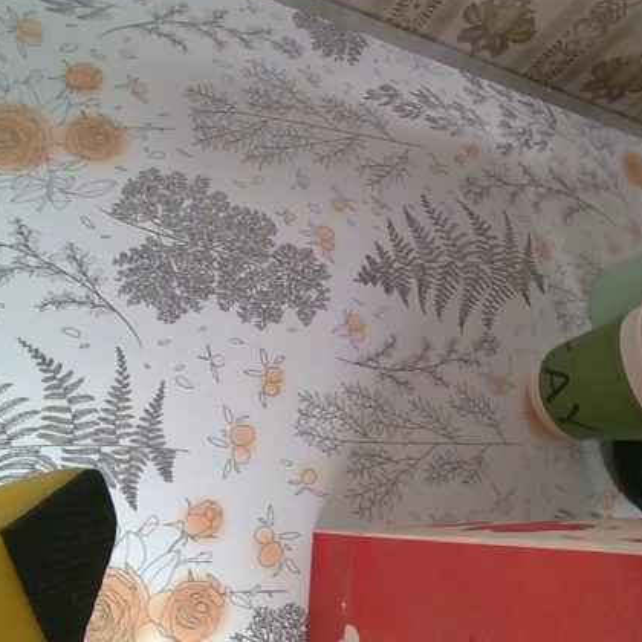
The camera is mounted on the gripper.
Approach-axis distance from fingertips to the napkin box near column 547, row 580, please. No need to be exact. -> For the fingertips to be even with the napkin box near column 547, row 580, the arm must advance 4 cm.
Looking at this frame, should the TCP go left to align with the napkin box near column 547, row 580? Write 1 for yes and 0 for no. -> 0
